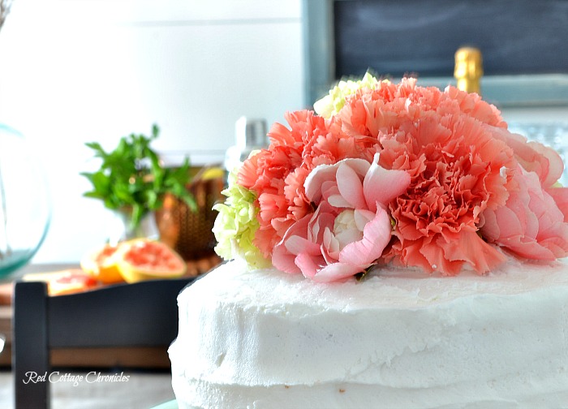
the potted green plant at column 136, row 179 broader than 11 cm
Return a boolean. True
What's your best estimate of how long the citrus slice at column 148, row 260 is? 9 cm.
What's the gold metal container at column 190, row 221's width? 8 cm.
